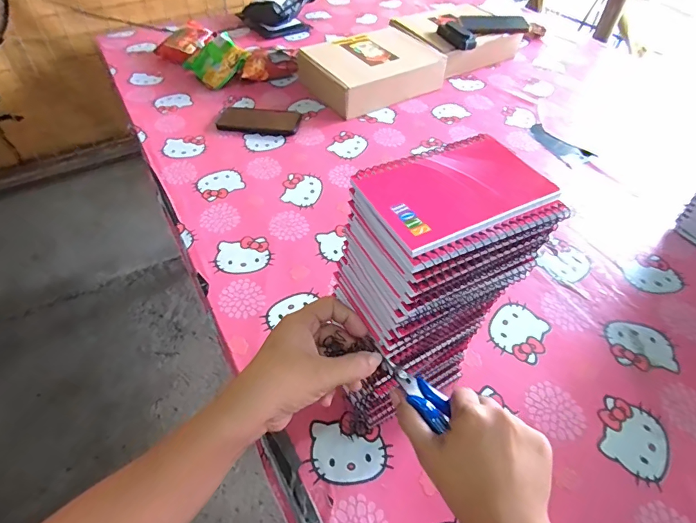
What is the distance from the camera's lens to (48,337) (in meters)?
1.544

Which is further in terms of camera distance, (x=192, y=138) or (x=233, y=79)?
(x=233, y=79)

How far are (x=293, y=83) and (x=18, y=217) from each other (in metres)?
1.017

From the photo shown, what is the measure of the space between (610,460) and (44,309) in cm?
184.5

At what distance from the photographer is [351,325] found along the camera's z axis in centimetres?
35.3

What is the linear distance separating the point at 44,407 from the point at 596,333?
1.584 meters

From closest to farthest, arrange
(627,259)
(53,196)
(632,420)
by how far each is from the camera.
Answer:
(632,420) < (627,259) < (53,196)

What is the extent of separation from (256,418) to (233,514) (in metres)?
1.088

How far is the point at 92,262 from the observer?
1.590 m

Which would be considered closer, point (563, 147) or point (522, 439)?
point (522, 439)

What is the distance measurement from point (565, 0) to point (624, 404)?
1.974 m

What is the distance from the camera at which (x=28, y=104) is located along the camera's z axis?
1.210 m

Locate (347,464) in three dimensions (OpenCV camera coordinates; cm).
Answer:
(-0.1, 21.3, 44.5)

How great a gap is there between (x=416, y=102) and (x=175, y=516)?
87.4 centimetres

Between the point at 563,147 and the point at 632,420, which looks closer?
the point at 632,420

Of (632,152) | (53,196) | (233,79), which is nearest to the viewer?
(632,152)

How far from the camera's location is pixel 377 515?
16.31 inches

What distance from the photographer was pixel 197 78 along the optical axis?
0.964m

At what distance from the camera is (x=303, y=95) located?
3.200ft

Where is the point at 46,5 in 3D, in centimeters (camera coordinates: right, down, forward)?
(-74.9, -63.5, 105.1)

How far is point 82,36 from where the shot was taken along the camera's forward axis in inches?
44.63

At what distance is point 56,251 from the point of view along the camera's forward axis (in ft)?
4.882

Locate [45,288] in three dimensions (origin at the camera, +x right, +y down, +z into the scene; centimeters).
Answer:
(-112.2, 10.1, 156.8)
